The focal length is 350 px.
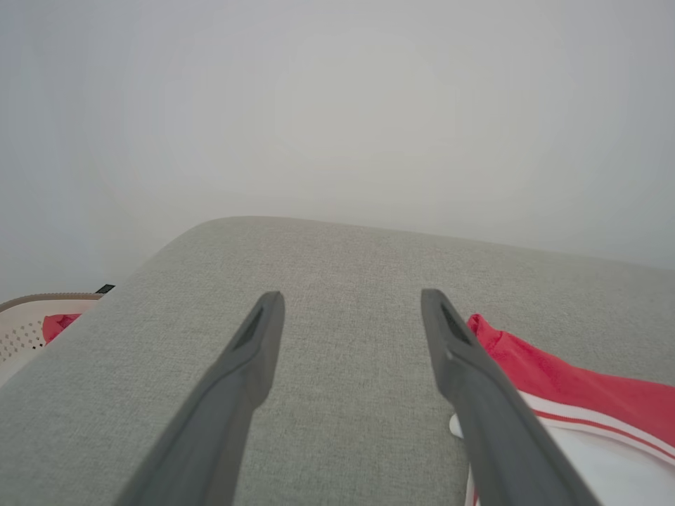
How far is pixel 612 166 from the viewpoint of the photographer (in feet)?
1.900

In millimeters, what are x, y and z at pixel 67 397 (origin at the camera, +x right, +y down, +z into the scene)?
(-190, 102, 250)

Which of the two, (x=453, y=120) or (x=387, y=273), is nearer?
(x=387, y=273)

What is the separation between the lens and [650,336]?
26.9 centimetres

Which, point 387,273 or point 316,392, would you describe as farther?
point 387,273

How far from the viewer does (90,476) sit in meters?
0.206

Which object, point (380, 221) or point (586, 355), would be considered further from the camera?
point (380, 221)

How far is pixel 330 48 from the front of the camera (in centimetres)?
53.1

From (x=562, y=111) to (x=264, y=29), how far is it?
1.640ft

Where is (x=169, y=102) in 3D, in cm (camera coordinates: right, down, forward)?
(-29.7, -26.6, 61.3)

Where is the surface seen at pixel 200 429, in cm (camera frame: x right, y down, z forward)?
(-2.4, 3.2, 6.3)

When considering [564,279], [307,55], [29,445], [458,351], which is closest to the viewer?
[458,351]

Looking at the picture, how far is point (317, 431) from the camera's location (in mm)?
224

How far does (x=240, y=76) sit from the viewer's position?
57.2 centimetres

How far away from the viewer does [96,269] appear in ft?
2.884

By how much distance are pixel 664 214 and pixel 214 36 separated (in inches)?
34.42

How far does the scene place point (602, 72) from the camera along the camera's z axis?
502mm

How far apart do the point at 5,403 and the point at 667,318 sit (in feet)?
1.759

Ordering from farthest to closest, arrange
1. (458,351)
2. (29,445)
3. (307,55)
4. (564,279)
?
1. (307,55)
2. (564,279)
3. (29,445)
4. (458,351)

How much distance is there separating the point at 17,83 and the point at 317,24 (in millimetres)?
530

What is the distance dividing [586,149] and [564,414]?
53.5 centimetres

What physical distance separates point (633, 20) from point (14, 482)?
0.830m

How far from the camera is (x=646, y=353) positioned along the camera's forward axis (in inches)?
10.10
